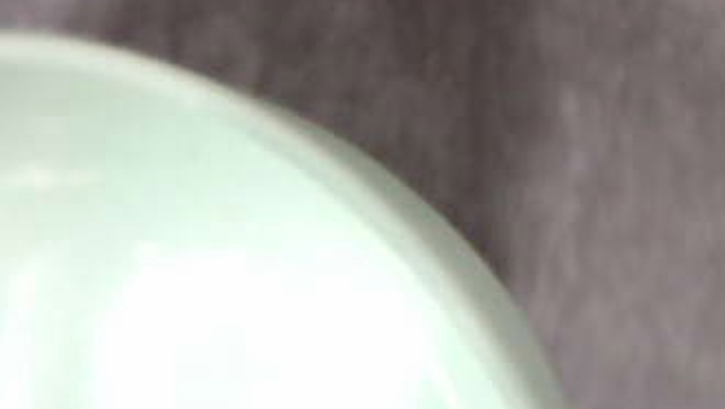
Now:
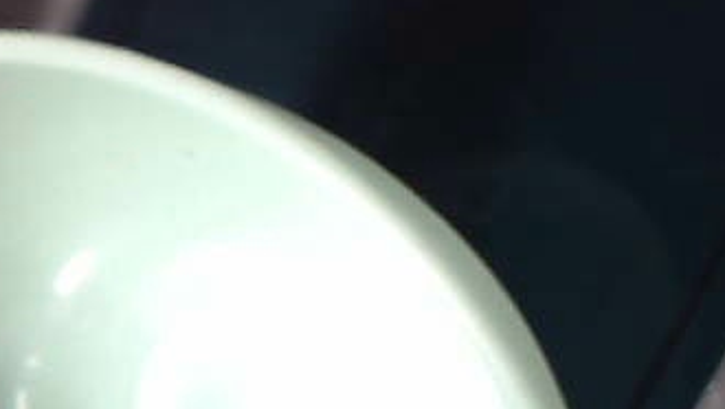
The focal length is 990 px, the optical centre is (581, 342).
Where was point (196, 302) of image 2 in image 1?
out of view
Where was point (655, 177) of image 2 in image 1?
out of view
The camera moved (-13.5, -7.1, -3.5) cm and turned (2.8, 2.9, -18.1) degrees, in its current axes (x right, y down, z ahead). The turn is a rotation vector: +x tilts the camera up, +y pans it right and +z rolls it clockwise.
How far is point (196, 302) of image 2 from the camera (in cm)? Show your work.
Same point in image 1: out of view, so can't triangulate
Estimated depth: about 16.0 cm
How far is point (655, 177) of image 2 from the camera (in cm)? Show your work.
Same point in image 1: out of view, so can't triangulate
Estimated depth: about 20.6 cm
